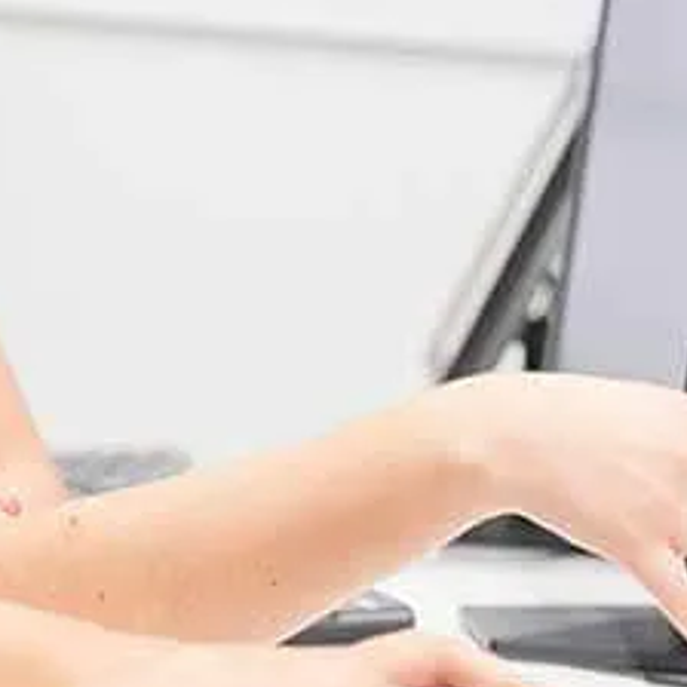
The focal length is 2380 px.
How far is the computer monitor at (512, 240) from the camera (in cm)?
197.8
